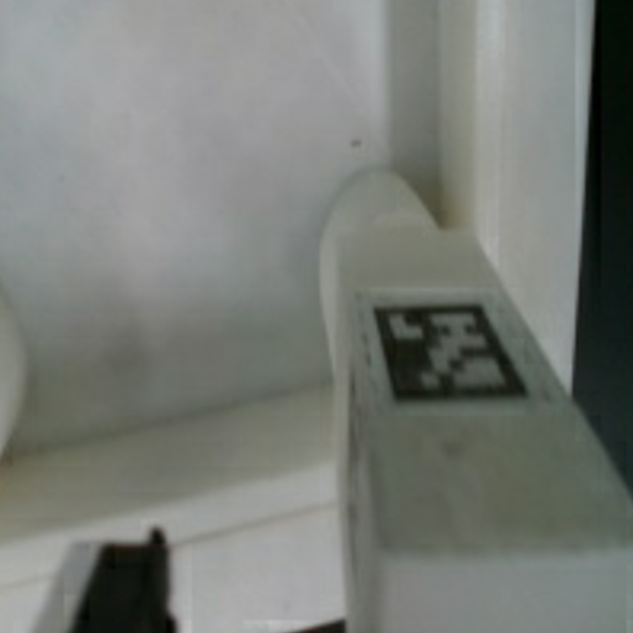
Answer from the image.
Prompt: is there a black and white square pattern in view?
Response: yes, on the pale blocky part

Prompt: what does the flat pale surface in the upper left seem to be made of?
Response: it looks like smooth painted material or plastic, though it's hard to be sure.

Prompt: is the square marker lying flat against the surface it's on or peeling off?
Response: lying flat

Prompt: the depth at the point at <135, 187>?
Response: Roughly 13.4 centimetres

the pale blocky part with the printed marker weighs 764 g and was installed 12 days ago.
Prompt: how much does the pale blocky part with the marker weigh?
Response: it weighs 764 g.

